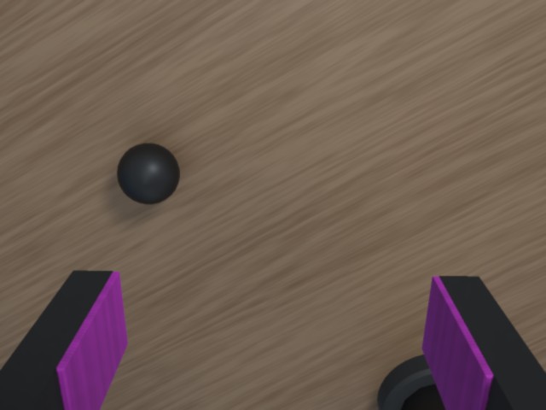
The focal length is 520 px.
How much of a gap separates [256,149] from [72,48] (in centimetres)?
13.2

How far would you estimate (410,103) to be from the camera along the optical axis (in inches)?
13.69

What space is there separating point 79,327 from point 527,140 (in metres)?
0.338

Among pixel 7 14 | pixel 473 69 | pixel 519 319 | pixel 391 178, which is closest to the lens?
pixel 7 14

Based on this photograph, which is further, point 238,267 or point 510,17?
point 238,267

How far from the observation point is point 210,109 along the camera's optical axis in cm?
34.3

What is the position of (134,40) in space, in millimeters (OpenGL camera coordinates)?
(-86, 102, -324)

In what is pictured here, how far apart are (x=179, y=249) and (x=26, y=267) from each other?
0.373 ft

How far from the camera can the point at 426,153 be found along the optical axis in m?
0.362

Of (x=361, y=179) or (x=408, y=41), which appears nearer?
(x=408, y=41)

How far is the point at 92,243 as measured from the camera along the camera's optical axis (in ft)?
1.239

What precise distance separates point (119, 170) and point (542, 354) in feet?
1.217

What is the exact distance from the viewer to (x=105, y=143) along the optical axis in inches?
13.73

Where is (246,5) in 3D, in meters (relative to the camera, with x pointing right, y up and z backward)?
(-0.016, 0.122, -0.319)

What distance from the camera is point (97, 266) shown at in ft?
1.263

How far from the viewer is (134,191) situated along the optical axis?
1.059ft

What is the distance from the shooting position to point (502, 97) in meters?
0.349

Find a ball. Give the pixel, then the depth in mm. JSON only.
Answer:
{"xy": [148, 173], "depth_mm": 318}
